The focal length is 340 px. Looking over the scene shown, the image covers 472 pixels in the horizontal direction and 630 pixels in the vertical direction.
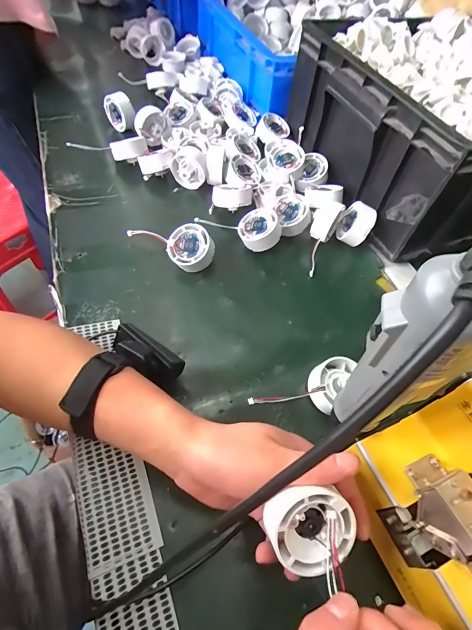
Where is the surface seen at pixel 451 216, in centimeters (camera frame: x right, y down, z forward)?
(27.2, -12.4, 42.9)

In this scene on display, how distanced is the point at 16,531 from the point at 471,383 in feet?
1.68

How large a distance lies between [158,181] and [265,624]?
0.54 m

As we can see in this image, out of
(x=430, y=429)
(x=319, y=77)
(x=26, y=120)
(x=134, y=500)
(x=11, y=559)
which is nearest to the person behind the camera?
(x=430, y=429)

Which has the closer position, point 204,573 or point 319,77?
point 204,573

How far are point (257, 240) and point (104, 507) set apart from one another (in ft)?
1.08

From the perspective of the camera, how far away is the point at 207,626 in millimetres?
247

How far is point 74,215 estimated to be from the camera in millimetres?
481

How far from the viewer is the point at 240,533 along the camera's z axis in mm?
277

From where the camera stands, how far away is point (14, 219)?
34.79 inches

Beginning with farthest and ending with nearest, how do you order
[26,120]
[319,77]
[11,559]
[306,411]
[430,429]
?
[26,120] > [319,77] > [11,559] > [306,411] > [430,429]

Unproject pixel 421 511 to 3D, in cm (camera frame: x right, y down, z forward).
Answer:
(12.5, 13.3, 22.9)

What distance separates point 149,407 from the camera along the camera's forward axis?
26.0 cm

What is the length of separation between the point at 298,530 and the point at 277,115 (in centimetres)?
62.6

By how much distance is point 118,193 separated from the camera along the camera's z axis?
509mm

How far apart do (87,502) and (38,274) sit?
132.0 centimetres

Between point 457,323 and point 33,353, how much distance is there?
0.29 metres

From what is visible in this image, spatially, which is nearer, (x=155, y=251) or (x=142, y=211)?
(x=155, y=251)

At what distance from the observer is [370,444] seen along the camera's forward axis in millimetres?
249

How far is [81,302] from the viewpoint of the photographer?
390 mm

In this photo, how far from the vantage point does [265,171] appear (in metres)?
0.54

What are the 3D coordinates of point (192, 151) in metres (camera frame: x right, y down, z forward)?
(-0.064, -0.242, 0.503)

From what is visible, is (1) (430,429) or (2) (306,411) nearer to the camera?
(1) (430,429)
